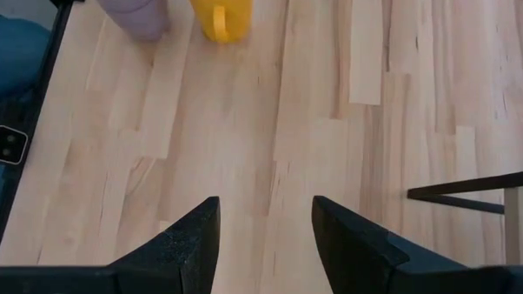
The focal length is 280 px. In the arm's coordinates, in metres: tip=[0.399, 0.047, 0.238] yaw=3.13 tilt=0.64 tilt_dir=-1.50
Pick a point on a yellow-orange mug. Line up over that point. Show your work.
Yellow-orange mug: at (222, 14)
Where the gripper would land: (262, 227)
Error right in the picture ≈ -0.043 m
Error up in the picture ≈ 0.236 m
Picture right, in the arm's axes = (cos(yaw), sin(yaw)) = (cos(3.13), sin(3.13)) = (-1.000, 0.012)
Picture up, in the arm's axes = (-sin(yaw), cos(yaw)) = (-0.012, -1.000)
Move = error right × picture right + error up × picture up = -0.043 × (-1.000, 0.012) + 0.236 × (-0.012, -1.000) = (0.040, -0.237) m
New position = tip + move = (0.399, 0.047) + (0.040, -0.237) = (0.439, -0.190) m
Distance to move = √(0.040² + (-0.237)²) = 0.240 m
Already lined up (within 0.02 m)? 0.240 ≥ 0.02, so no
